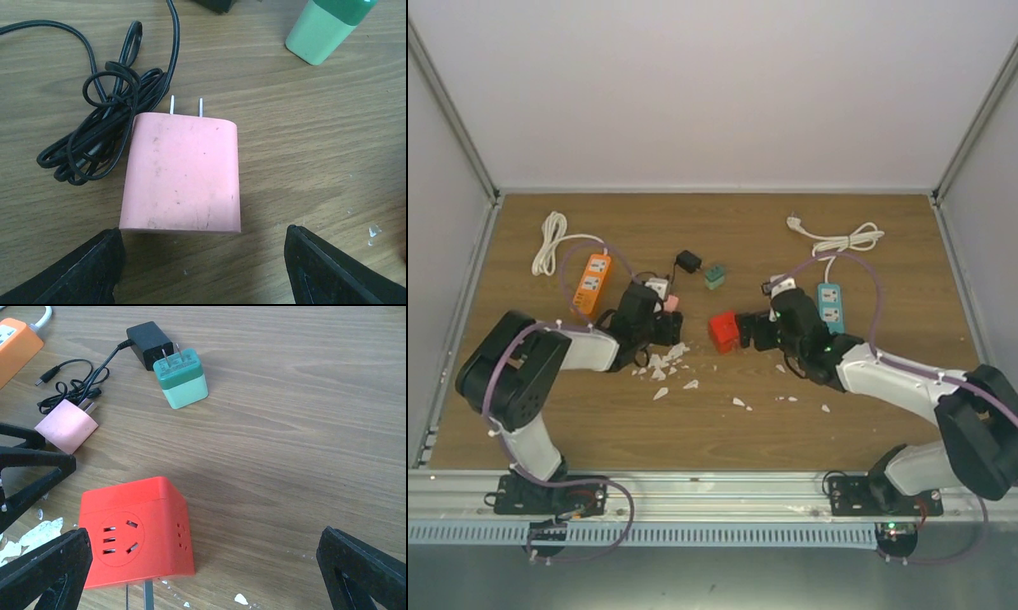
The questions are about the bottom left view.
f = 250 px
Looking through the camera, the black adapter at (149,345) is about 258 millimeters away.
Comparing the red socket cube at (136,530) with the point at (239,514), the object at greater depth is the point at (239,514).
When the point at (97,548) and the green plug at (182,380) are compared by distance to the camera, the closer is the point at (97,548).
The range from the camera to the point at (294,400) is 231 millimeters.
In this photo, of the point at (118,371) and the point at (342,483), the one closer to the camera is the point at (342,483).
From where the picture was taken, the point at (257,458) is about 213 millimeters away.
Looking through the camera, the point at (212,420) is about 238 millimeters away.
